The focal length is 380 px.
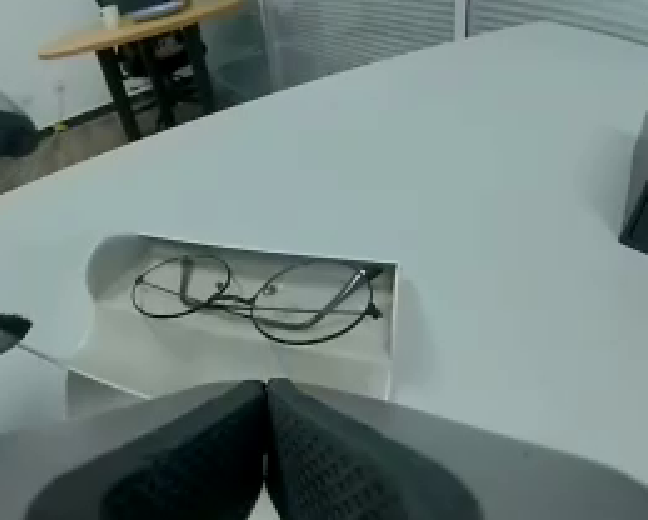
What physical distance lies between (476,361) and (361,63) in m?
1.299

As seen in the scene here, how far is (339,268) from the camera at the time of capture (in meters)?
0.205

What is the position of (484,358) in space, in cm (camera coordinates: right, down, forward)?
(7.8, 4.9, 18.3)

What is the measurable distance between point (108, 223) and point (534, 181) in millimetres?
341

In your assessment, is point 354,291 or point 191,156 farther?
point 191,156

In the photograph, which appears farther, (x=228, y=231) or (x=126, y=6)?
(x=126, y=6)

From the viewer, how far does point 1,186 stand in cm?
191.6

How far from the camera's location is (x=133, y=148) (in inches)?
14.47

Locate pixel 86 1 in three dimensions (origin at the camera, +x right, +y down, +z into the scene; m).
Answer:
(-1.618, -1.774, 1.905)

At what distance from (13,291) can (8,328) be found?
18.2 centimetres

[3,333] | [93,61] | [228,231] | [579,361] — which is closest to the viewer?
[3,333]

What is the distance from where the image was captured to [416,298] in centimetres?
21.3

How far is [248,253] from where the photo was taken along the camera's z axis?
21.5 centimetres

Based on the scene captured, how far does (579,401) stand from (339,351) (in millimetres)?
115

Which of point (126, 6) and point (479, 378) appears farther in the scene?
point (126, 6)

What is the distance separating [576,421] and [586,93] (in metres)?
0.407

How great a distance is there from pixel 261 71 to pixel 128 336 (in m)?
2.003

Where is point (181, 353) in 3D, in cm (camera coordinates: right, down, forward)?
(-7.4, 5.2, 19.2)

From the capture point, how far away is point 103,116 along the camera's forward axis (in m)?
2.545

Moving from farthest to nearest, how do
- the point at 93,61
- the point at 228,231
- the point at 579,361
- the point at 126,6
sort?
the point at 93,61
the point at 126,6
the point at 228,231
the point at 579,361

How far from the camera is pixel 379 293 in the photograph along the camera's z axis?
195 millimetres

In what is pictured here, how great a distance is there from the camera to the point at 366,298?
19.4cm

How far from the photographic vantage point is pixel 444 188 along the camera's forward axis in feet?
0.920
